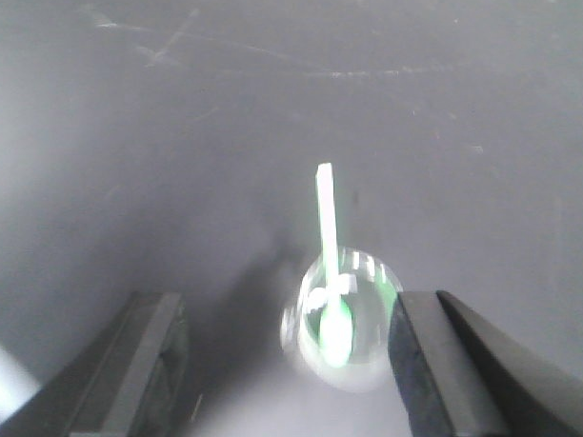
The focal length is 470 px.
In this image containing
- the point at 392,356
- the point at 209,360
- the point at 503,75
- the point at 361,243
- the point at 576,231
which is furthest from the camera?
the point at 503,75

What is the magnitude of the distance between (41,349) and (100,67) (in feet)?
0.520

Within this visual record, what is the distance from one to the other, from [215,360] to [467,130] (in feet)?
0.706

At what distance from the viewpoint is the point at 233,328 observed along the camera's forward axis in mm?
239

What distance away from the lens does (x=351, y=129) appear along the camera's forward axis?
0.968ft

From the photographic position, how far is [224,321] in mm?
240

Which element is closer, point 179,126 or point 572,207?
point 179,126

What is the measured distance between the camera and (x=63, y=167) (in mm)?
251

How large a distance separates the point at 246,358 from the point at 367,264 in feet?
0.274

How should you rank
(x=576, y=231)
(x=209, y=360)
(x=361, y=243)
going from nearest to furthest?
(x=209, y=360) < (x=361, y=243) < (x=576, y=231)

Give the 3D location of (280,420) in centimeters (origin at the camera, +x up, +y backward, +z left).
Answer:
(-9.6, -22.9, 0.5)

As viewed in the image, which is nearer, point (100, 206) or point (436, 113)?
point (100, 206)

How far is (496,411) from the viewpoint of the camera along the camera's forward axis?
0.077 metres

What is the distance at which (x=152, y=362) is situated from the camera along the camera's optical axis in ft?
0.295

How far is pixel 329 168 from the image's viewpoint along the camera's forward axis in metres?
0.281

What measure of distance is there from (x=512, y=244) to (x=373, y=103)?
12.3cm

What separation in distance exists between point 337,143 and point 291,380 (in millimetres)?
140

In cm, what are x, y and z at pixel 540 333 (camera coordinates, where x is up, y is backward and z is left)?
(-6.5, -27.2, -14.1)

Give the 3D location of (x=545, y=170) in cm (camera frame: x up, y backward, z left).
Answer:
(3.2, -31.4, -16.8)

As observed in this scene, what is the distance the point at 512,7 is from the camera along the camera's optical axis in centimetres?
36.2

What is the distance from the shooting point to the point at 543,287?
0.283 metres

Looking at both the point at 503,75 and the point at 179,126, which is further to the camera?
the point at 503,75

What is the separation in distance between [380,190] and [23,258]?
194 mm
